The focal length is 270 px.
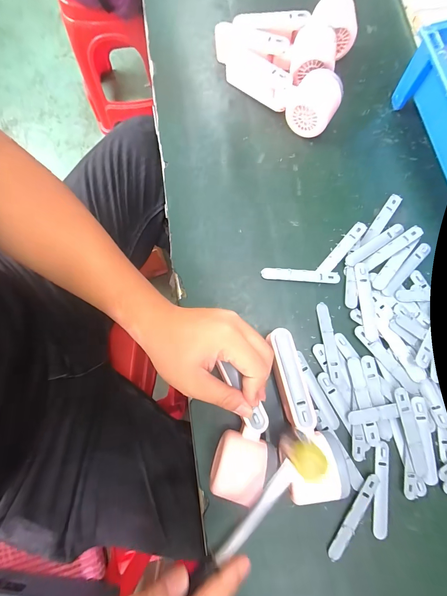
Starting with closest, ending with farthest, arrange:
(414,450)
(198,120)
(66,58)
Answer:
1. (414,450)
2. (198,120)
3. (66,58)

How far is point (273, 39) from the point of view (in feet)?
1.179

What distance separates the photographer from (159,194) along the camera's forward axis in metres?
0.455

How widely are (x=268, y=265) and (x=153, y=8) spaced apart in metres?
0.476

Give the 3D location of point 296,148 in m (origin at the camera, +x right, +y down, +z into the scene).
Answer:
(0.103, -0.210, 0.379)

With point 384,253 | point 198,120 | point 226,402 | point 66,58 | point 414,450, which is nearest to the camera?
point 226,402

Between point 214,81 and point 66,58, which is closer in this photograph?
point 214,81

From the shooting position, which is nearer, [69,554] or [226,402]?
[226,402]

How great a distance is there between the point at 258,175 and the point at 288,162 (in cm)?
4.5

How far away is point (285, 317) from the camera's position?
1.089 feet

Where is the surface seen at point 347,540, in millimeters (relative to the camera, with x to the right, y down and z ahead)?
(130, 254, 281)

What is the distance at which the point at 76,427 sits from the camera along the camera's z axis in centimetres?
36.9

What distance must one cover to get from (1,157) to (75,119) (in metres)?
1.312

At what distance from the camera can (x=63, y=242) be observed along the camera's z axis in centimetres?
25.8

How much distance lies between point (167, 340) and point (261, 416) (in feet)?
0.392

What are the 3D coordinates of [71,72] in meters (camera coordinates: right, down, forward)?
(-0.724, -1.071, 1.286)

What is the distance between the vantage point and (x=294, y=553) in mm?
289

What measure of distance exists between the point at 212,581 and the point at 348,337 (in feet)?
0.845

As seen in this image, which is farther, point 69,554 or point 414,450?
point 69,554

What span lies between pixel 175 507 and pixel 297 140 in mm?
556

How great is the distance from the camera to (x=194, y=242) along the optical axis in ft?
1.159

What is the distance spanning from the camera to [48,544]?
34.1cm

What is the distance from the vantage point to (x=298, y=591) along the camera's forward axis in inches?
10.91
